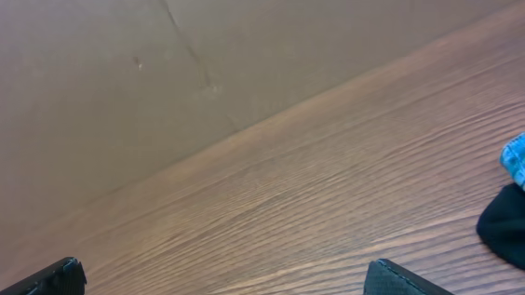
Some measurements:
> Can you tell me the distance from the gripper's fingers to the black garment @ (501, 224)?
23.9 cm
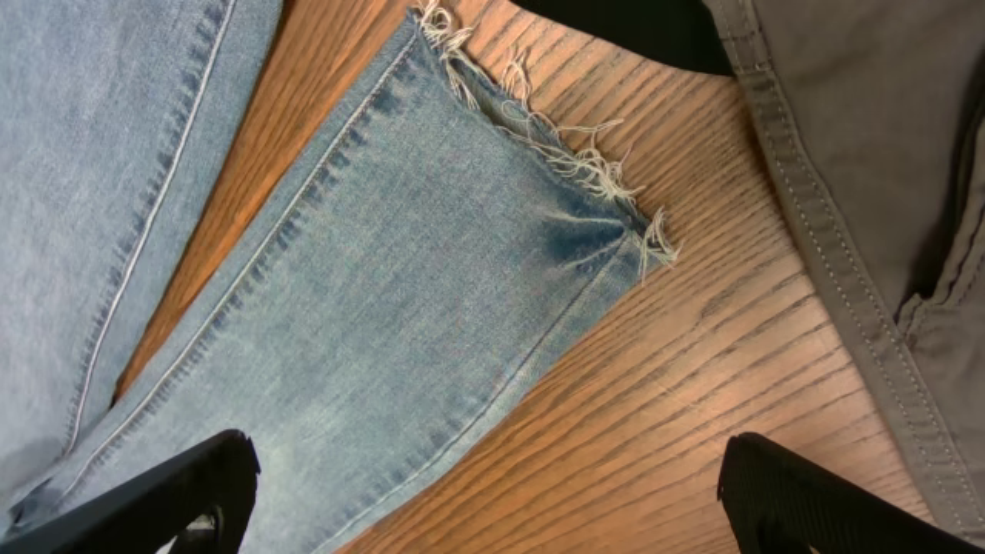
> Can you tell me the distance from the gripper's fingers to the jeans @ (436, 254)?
13.4 cm
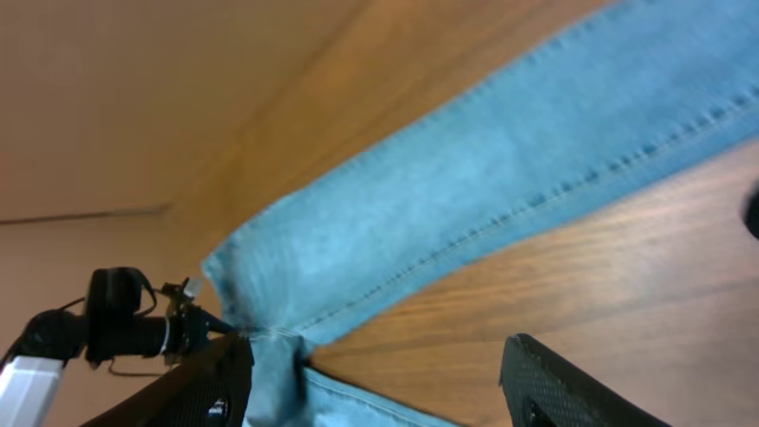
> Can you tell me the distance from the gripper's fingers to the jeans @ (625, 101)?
33.0 cm
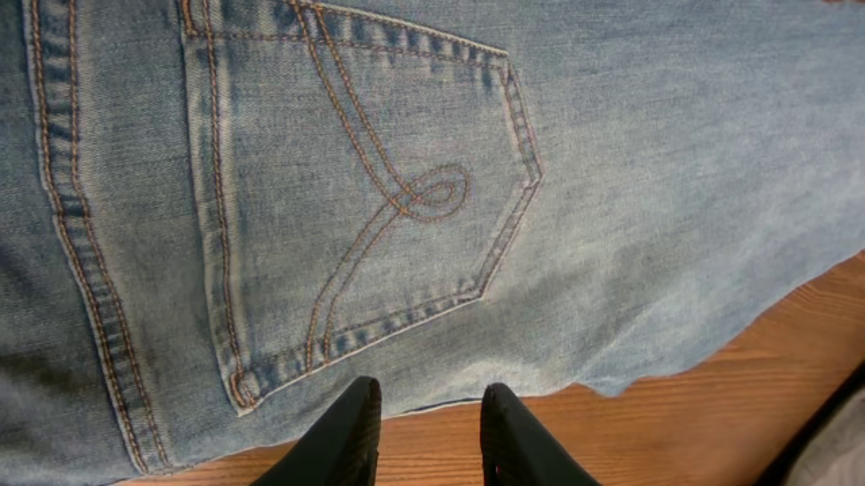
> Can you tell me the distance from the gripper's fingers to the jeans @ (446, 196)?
12.7 cm
